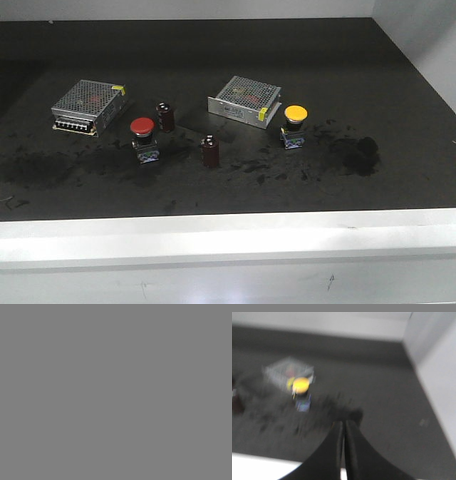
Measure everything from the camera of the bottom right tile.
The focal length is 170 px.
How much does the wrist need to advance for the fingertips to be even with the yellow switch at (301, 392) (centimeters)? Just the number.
28.6
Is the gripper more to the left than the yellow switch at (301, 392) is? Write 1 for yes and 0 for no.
0
